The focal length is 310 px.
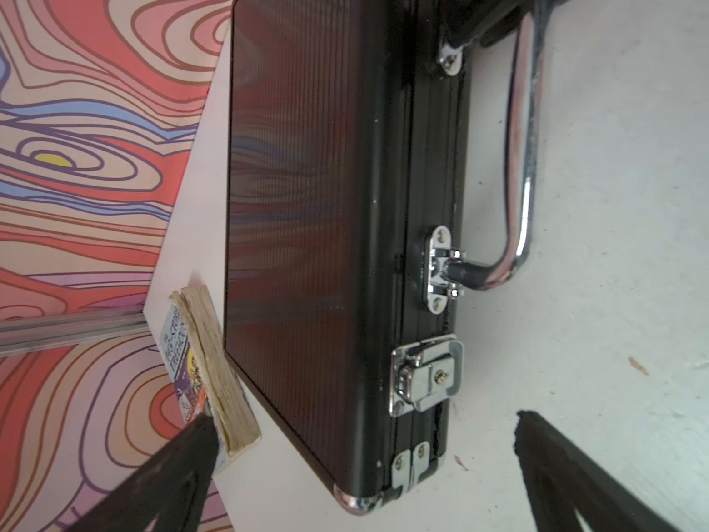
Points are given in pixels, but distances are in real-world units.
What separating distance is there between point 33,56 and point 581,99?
1.641ft

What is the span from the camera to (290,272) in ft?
0.550

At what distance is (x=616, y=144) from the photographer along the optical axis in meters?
0.155

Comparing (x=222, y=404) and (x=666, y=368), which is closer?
(x=666, y=368)

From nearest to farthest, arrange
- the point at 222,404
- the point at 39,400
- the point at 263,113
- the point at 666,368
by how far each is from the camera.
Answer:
the point at 666,368, the point at 263,113, the point at 222,404, the point at 39,400

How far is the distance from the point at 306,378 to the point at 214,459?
59 mm

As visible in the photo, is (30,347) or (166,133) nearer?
(166,133)

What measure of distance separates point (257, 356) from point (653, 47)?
10.69 inches

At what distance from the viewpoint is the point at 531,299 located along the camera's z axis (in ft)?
0.595

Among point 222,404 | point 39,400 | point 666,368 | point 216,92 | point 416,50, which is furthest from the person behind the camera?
point 39,400

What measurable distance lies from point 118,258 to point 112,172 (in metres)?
0.150

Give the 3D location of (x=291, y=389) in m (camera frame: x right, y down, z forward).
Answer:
(-0.035, 0.063, 0.169)

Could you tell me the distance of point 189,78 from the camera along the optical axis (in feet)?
1.358

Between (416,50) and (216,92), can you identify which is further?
(216,92)

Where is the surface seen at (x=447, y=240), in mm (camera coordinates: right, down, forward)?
(40, -10, 130)

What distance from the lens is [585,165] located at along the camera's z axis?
16.3 cm

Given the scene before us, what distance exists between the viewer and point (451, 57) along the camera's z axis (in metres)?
0.121

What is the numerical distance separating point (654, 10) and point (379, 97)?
0.153 meters

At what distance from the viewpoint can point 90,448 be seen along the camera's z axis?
429 millimetres

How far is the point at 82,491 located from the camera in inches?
15.55

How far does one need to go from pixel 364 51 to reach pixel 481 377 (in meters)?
0.187

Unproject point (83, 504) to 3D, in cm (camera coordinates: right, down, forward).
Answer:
(-33.4, 27.5, 38.7)

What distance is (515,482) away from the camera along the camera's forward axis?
0.629 ft
